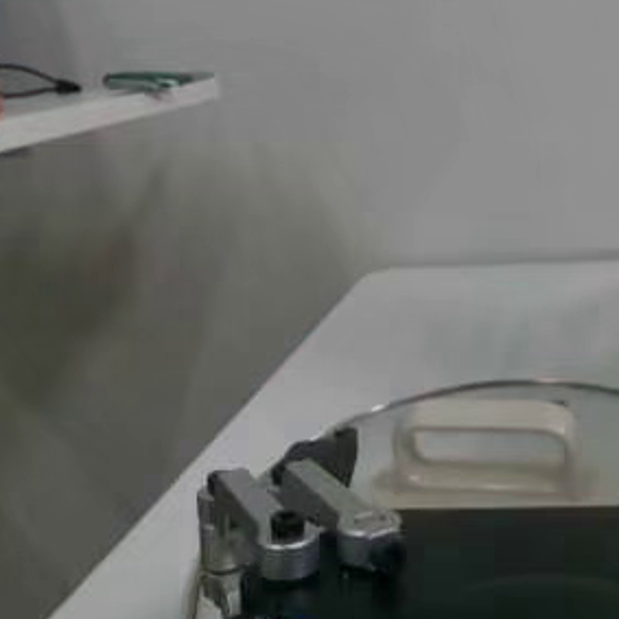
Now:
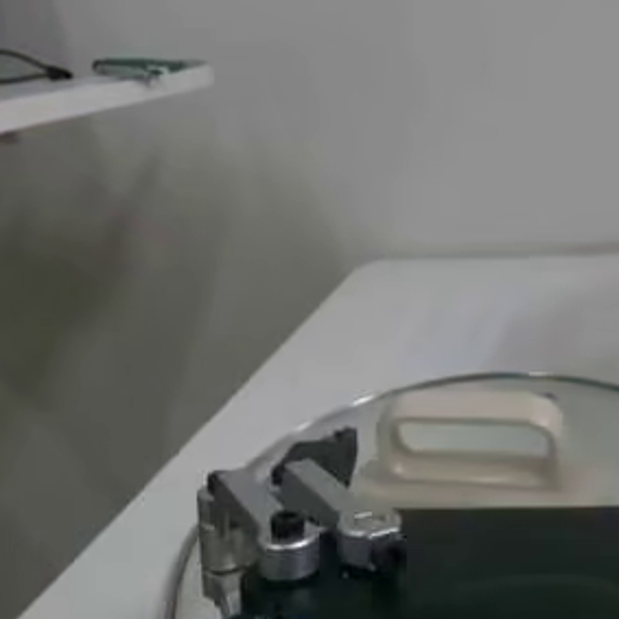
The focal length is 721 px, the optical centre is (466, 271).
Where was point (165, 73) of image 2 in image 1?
[174, 86]
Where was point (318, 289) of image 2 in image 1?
[325, 298]
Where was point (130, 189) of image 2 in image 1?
[137, 200]
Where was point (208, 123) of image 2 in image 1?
[215, 134]
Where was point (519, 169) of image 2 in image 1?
[525, 177]
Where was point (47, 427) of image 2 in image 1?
[55, 438]
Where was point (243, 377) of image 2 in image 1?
[251, 386]
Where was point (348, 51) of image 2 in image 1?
[354, 61]
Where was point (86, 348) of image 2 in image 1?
[94, 359]
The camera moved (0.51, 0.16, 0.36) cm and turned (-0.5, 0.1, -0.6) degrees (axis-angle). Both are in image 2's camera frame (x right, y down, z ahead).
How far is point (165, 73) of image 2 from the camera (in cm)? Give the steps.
Same point in image 1: (174, 86)
Lens distortion: small
Without the rotation = (174, 86) rotated by (0.5, -0.1, 0.6) degrees = (174, 76)
Parallax in x = 174 - 165 = 9 px, too small to triangulate
Estimated depth ≈ 52.2 cm
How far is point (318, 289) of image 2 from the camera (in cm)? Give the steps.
Same point in image 1: (325, 298)
Lens distortion: small
Without the rotation = (325, 298) rotated by (0.5, -0.1, 0.6) degrees = (323, 290)
Parallax in x = 323 - 318 = 5 px, too small to triangulate
Estimated depth ≈ 76.7 cm
